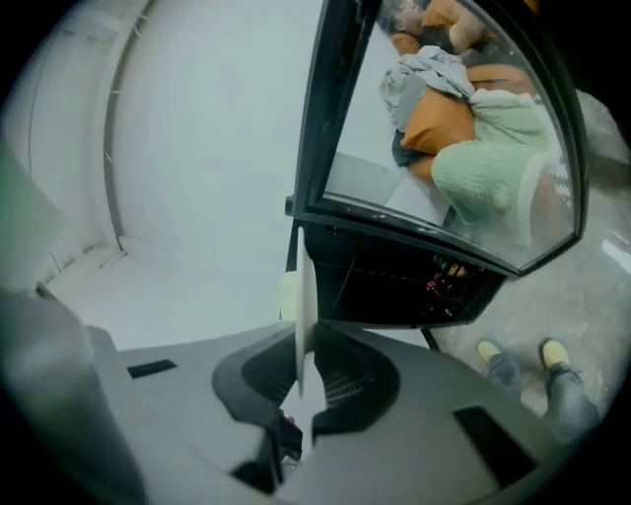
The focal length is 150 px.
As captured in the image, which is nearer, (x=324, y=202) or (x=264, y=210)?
(x=324, y=202)

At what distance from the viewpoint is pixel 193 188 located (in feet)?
2.309

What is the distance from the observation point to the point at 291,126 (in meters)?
0.565

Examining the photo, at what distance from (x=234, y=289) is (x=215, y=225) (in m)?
0.442

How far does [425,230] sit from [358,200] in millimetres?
158

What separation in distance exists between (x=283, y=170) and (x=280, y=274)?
64.3 centimetres

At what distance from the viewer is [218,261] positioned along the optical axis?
0.947m

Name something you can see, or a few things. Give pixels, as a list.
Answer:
- plate (307, 297)

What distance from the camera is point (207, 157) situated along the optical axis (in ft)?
2.036

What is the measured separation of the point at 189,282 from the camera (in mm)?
867

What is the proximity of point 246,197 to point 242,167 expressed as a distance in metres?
0.162

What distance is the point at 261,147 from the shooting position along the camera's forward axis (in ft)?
2.009

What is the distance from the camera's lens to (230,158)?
63.2cm

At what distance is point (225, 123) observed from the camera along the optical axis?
1.767 ft

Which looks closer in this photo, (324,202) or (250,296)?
(324,202)

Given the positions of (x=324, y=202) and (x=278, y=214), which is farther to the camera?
(x=278, y=214)

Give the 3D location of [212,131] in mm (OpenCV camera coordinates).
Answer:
(-533, -614, 552)

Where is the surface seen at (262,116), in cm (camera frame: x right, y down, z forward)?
(-24.9, -62.7, 53.6)
